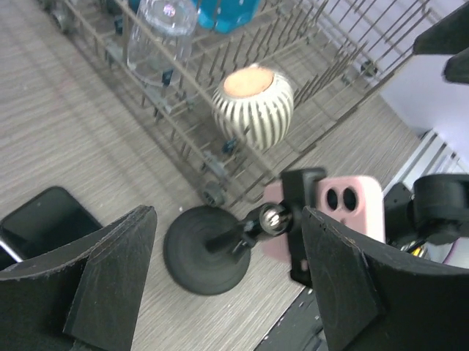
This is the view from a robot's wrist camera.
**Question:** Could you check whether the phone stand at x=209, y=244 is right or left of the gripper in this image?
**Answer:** left

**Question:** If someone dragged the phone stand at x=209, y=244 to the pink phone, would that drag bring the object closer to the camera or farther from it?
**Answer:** closer

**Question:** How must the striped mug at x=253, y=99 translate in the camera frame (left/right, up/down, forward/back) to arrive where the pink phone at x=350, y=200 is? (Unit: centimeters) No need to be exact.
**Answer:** 6 to the right, 10 down, 12 back

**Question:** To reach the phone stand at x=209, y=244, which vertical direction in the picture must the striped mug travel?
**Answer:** down

